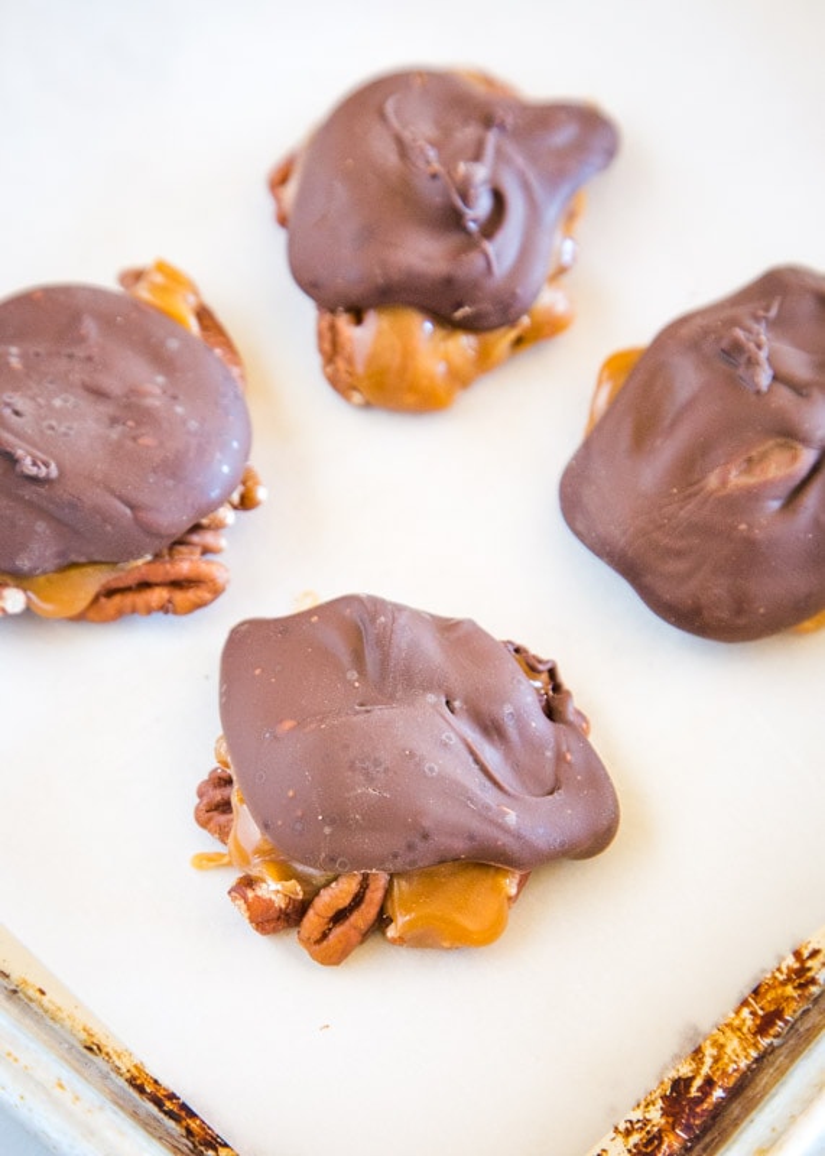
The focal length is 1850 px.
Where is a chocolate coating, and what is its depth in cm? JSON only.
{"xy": [403, 743], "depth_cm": 28.5}
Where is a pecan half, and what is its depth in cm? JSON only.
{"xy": [158, 588], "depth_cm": 31.5}
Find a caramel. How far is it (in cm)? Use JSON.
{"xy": [409, 893], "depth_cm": 29.3}
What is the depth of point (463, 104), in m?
0.33
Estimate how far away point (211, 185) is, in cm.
34.9
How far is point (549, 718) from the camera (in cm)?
30.6
